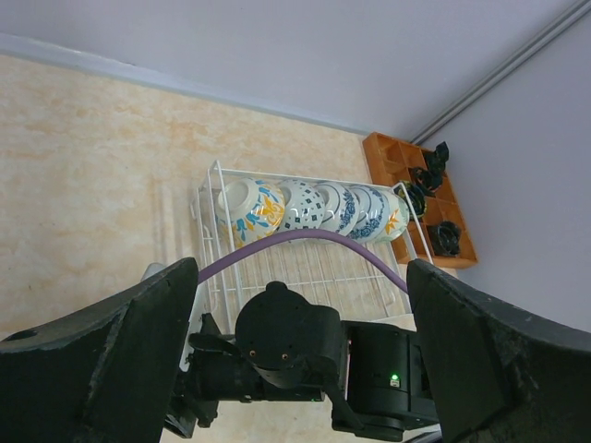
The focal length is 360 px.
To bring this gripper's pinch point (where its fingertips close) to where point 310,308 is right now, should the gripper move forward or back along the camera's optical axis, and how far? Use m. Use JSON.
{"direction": "forward", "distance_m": 0.097}

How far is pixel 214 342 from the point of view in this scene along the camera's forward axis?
309 mm

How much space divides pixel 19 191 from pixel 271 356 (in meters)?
0.472

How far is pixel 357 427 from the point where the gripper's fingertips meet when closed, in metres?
0.185

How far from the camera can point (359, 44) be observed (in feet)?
2.444

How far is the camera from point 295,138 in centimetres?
83.8

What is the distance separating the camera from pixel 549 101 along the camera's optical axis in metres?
0.820

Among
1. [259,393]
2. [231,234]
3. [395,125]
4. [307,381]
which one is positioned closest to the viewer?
[307,381]

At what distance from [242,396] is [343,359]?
94 mm

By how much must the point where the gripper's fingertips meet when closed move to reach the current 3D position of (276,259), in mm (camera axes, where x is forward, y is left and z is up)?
(516, 44, -50)

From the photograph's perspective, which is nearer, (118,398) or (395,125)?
(118,398)

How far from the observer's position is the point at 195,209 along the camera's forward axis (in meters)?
0.624

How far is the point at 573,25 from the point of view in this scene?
0.786 metres

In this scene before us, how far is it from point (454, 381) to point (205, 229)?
555 mm

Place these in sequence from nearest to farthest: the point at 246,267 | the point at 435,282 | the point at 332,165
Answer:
the point at 435,282, the point at 246,267, the point at 332,165

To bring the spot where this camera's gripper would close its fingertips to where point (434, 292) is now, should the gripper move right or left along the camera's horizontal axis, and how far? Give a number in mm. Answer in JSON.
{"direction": "right", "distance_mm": 43}

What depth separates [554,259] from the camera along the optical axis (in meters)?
0.805

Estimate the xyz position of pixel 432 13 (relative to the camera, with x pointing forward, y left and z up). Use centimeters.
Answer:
(71.3, -26.4, 41.7)

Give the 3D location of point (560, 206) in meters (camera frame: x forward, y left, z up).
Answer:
(0.800, -0.582, 0.035)

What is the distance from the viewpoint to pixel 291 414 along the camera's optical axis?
1.811ft

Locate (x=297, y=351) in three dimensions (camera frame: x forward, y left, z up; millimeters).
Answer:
(229, 2, -82)

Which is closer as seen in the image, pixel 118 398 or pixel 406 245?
pixel 118 398

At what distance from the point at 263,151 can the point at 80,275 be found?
421 mm

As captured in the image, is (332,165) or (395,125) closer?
(332,165)

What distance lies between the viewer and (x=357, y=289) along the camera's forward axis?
0.734 meters

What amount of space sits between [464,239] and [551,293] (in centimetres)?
22.7

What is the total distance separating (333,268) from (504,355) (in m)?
0.652
